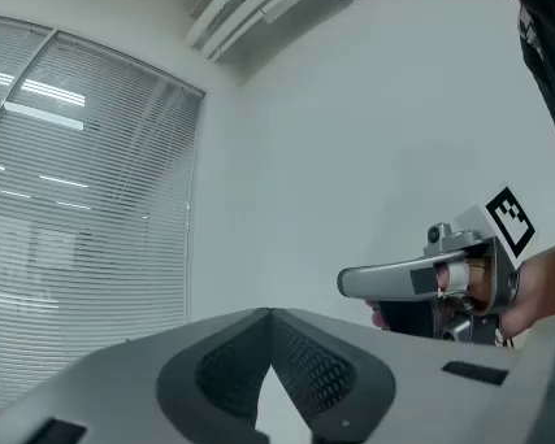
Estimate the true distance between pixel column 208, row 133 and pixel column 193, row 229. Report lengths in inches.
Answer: 26.0
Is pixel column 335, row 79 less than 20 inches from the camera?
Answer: No
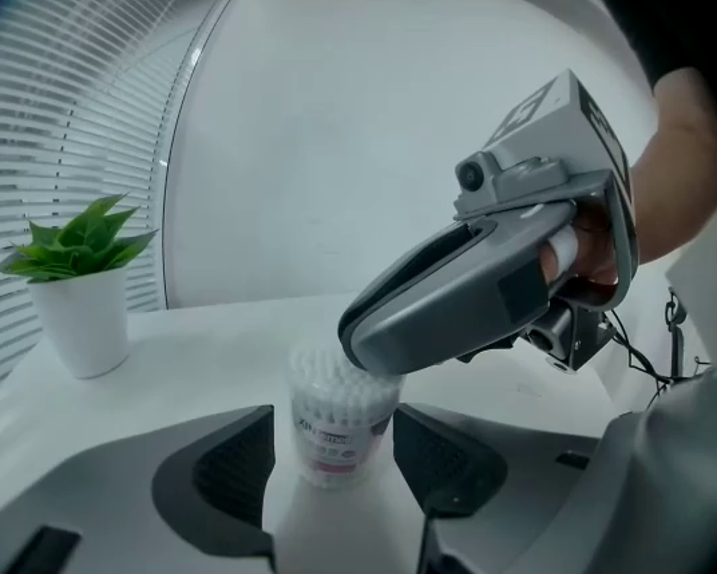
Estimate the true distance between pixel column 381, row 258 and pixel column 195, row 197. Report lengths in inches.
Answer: 24.2
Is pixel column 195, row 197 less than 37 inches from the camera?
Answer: Yes
